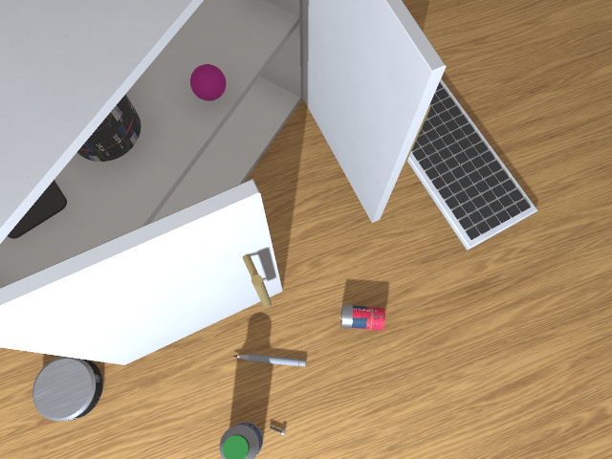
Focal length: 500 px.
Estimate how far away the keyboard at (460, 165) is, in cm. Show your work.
Physical size: about 13.0 cm
Edges: (427, 190), (489, 145)
Size in the image = sqrt((489 - 427)^2 + (190 - 145)^2) = 77 px
Distance from the camera = focal length * physical size / size in the image = 500 * 13.0 / 77 = 84.4 cm
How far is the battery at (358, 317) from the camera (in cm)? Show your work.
Physical size: about 6.2 cm
Edges: (340, 316), (384, 319)
Size in the image = sqrt((384 - 340)^2 + (319 - 316)^2) = 44 px
Distance from the camera = focal length * physical size / size in the image = 500 * 6.2 / 44 = 70.5 cm
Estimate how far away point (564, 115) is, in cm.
84.2
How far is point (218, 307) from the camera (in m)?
0.651
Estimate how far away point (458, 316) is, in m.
0.736
